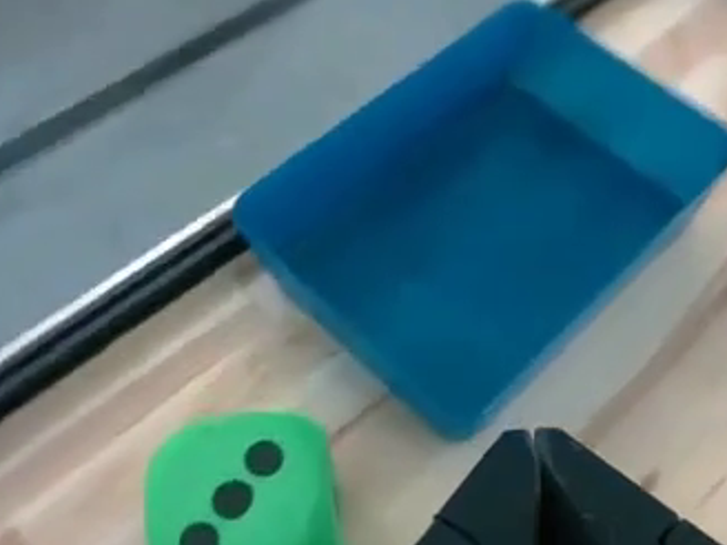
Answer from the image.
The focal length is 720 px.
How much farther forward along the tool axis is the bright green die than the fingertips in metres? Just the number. 0.171
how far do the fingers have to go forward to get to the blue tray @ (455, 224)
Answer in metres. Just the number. 0.371
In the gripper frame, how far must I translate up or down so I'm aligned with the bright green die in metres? down: 0.121
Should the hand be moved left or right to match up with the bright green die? left
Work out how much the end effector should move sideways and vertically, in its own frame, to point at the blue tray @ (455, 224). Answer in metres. left: 0.021 / down: 0.041
